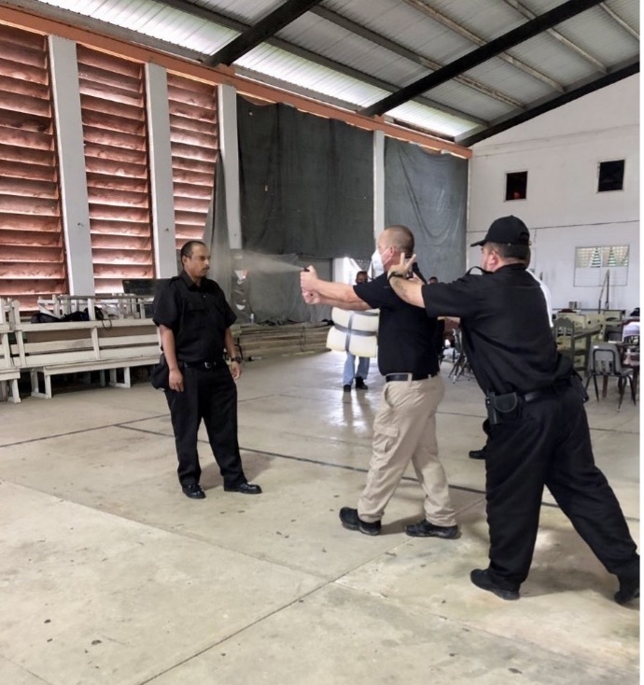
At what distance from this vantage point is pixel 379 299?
8.95 ft

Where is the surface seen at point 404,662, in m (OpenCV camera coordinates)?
(0.28, 1.10, 2.00)

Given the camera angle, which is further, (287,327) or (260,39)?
(287,327)

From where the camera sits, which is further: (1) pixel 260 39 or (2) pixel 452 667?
(1) pixel 260 39

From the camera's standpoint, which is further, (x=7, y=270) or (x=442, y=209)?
(x=442, y=209)

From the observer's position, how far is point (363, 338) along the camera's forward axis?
17.6ft

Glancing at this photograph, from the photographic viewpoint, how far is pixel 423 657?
203 cm

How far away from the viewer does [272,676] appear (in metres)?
1.95

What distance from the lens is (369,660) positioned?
6.63ft

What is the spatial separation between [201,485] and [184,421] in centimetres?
55

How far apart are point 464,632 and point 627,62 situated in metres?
17.1

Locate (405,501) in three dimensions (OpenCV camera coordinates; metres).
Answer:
(0.52, 0.99, 3.60)

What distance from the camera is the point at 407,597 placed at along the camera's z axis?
2.44 m

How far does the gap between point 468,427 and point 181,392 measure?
3.03 m

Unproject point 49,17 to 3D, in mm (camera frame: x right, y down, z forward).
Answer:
(-4044, -4834, 8625)

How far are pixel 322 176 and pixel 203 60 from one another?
373 cm

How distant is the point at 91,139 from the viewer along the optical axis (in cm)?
946

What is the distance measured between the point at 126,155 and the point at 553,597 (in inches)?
380

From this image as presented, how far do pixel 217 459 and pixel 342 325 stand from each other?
2151mm

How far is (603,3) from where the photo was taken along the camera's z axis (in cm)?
1231

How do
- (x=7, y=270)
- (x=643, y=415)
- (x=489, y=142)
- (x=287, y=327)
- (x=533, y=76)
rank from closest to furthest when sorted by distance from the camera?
(x=643, y=415)
(x=7, y=270)
(x=287, y=327)
(x=533, y=76)
(x=489, y=142)

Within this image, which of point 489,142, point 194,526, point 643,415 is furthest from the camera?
point 489,142

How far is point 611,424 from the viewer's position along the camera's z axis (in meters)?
5.60
